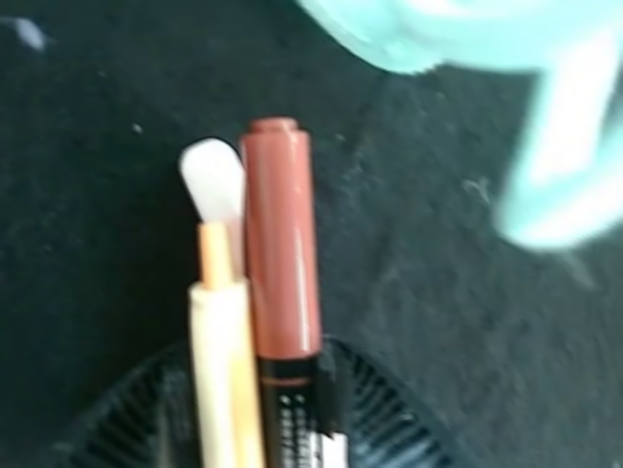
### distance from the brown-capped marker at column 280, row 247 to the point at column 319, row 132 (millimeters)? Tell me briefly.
That's roughly 61 millimetres.

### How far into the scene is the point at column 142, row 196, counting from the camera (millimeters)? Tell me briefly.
That's 141 millimetres.

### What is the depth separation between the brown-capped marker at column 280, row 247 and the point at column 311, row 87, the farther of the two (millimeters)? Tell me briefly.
The point at column 311, row 87 sits 54 millimetres further back.

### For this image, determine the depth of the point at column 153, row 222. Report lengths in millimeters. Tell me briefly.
The depth is 141 millimetres.

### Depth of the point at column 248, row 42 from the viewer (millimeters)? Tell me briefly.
The depth is 157 millimetres.

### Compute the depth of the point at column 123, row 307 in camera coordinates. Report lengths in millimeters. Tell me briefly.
Roughly 136 millimetres.

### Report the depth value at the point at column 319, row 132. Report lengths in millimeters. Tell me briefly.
Its depth is about 164 millimetres.

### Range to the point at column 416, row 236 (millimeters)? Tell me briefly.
175 millimetres, roughly.

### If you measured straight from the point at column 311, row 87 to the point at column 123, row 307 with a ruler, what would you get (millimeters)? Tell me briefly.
Around 73 millimetres.

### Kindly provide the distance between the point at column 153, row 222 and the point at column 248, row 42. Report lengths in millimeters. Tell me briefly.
Somewhere around 51 millimetres.

